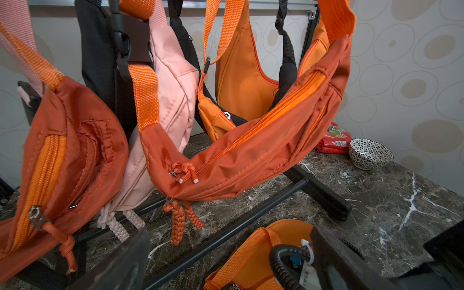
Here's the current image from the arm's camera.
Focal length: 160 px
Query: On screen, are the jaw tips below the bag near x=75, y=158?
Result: Yes.
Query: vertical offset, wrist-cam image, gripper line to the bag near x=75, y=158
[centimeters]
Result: 0.3 cm up.
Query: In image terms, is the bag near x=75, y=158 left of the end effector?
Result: Yes.
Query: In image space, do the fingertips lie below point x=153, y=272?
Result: No.
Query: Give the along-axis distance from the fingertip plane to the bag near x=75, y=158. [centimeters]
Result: 7.7 cm.
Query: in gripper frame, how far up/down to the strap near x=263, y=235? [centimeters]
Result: 21.9 cm down.
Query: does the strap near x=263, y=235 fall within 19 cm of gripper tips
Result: No.
